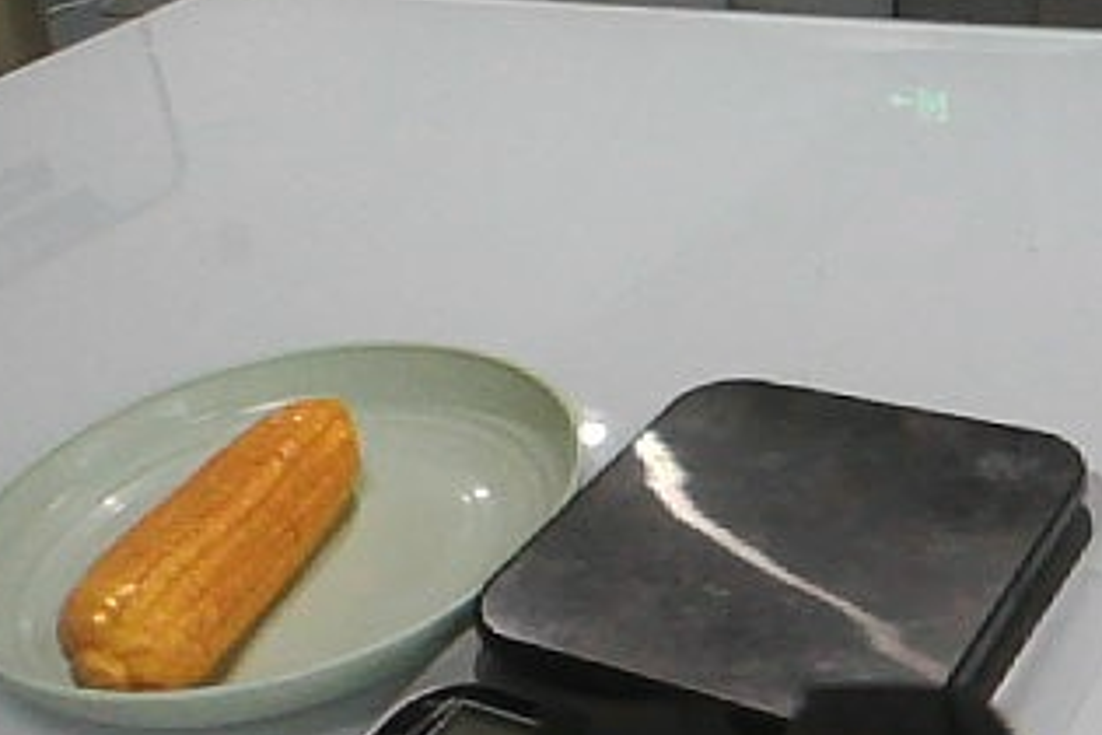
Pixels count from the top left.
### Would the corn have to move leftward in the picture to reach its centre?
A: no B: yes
A: no

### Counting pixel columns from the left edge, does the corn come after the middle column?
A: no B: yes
A: no

